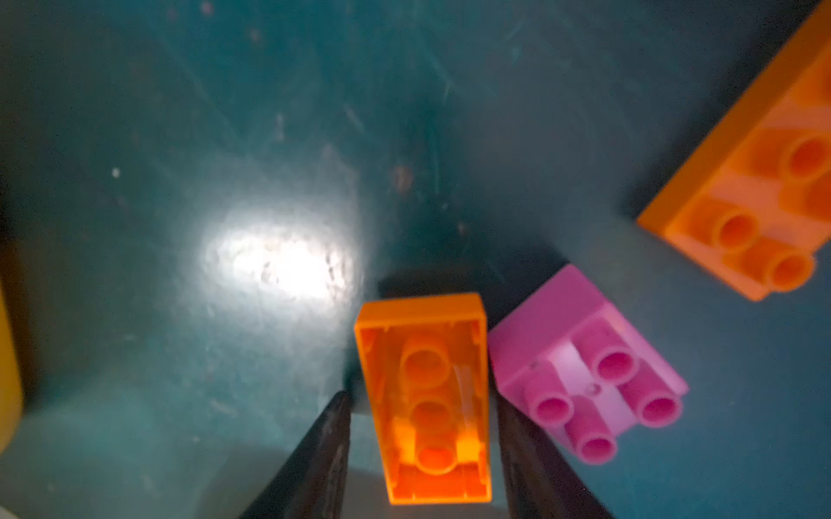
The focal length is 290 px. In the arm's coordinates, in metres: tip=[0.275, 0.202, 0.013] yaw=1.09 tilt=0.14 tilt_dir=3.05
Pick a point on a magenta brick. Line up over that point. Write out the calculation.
Magenta brick: at (581, 373)
Where the gripper would land: (414, 406)
Gap right in the picture ≈ 0.041 m
Gap up in the picture ≈ 0.027 m
Picture right, in the arm's axes = (cos(yaw), sin(yaw)) = (cos(1.09), sin(1.09)) = (0.462, 0.887)
Picture up, in the arm's axes = (-sin(yaw), cos(yaw)) = (-0.887, 0.462)
Move = gap right × picture right + gap up × picture up = 0.041 × (0.462, 0.887) + 0.027 × (-0.887, 0.462) = (-0.005, 0.049) m
Goal = tip + move = (0.275, 0.202) + (-0.005, 0.049) = (0.270, 0.251) m
Distance to move = √((-0.005)² + 0.049²) = 0.049 m
Lined up to begin with (within 0.02 m)? 0.049 ≥ 0.02, so no
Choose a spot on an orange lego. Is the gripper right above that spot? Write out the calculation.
Orange lego: at (422, 348)
Where the gripper would land: (414, 406)
Gap right in the picture ≈ 0.003 m
Gap up in the picture ≈ 0.032 m
Picture right, in the arm's axes = (cos(yaw), sin(yaw)) = (cos(1.09), sin(1.09)) = (0.462, 0.887)
Picture up, in the arm's axes = (-sin(yaw), cos(yaw)) = (-0.887, 0.462)
Move = gap right × picture right + gap up × picture up = 0.003 × (0.462, 0.887) + 0.032 × (-0.887, 0.462) = (-0.027, 0.017) m
Goal = tip + move = (0.275, 0.202) + (-0.027, 0.017) = (0.248, 0.219) m
Distance to move = √((-0.027)² + 0.017²) = 0.032 m
Lined up (within 0.02 m)? 0.032 ≥ 0.02, so no
